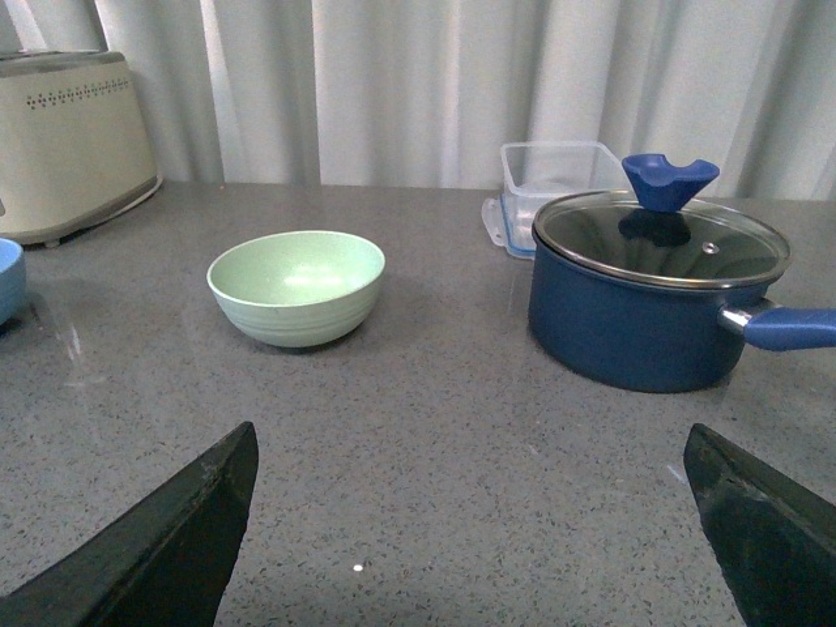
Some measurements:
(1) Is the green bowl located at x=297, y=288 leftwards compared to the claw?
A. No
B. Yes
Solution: B. Yes
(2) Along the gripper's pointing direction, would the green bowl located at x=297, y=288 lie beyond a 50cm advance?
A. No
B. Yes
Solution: A. No
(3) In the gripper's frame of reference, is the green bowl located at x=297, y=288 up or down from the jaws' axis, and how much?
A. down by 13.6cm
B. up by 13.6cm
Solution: A. down by 13.6cm
